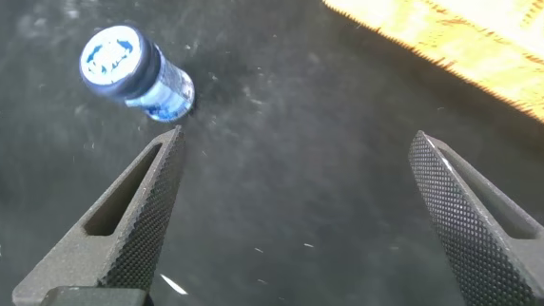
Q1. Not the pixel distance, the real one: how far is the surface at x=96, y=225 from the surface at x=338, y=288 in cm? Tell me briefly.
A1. They're about 20.4 cm apart.

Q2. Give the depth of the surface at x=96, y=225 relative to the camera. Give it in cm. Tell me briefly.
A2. Close to 8.3 cm.

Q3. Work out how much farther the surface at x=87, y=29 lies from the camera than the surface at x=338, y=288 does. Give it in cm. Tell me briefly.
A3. Depth difference is 5.7 cm.

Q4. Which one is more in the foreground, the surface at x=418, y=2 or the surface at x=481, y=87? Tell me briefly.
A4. the surface at x=418, y=2

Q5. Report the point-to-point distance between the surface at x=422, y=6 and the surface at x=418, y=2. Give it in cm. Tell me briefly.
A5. Somewhere around 0.4 cm.

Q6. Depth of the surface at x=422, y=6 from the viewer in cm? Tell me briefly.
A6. About 20.1 cm.

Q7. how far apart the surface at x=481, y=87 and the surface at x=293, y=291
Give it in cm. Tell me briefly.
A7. My estimate is 22.0 cm.

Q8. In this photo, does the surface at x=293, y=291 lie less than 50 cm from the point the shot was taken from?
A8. Yes

